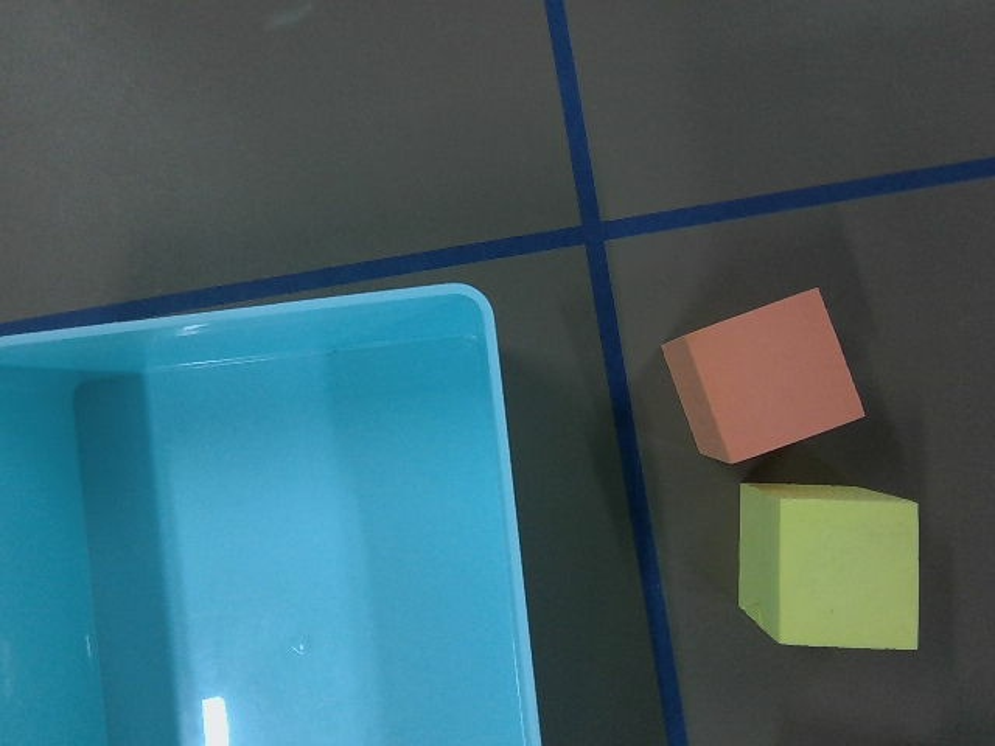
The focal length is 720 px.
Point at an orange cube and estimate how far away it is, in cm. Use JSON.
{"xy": [762, 376], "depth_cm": 32.2}
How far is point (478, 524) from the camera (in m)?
0.379
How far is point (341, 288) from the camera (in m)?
0.386
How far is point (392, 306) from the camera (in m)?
0.294
